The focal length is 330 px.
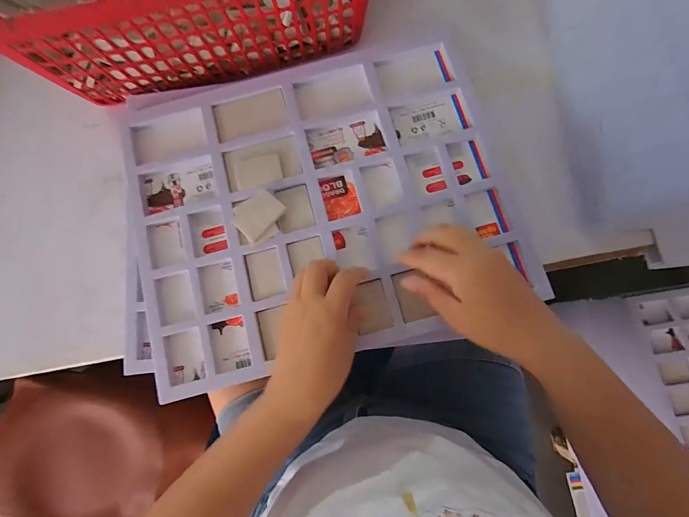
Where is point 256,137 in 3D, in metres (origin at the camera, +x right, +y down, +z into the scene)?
(-0.106, -0.146, 0.394)

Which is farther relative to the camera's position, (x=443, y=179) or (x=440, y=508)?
(x=443, y=179)

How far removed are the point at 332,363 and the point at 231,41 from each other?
38.8cm

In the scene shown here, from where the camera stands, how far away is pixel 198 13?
34.4 cm

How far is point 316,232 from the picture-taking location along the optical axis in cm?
36.7

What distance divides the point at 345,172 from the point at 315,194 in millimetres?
43

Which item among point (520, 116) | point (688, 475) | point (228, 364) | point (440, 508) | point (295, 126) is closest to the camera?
point (440, 508)

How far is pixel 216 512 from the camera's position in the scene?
26.0 centimetres

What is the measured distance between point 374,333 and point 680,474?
25.7cm

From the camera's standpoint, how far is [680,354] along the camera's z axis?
58.6 centimetres

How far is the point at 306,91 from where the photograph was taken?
0.41 meters

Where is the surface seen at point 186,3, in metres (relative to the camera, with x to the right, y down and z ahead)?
(-0.161, -0.259, 0.332)

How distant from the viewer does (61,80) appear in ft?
1.32

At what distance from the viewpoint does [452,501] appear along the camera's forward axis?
0.22m

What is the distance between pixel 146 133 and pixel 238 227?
0.620ft

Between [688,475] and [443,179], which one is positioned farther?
[443,179]

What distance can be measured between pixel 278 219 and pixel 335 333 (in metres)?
0.15

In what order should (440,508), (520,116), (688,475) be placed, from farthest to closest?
(520,116)
(688,475)
(440,508)

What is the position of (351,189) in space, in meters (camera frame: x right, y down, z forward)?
(0.008, -0.081, 0.385)

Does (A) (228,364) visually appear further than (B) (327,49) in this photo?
No

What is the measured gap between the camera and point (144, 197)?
39.5cm

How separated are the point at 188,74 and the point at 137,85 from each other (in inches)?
2.65

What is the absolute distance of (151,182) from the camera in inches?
15.89
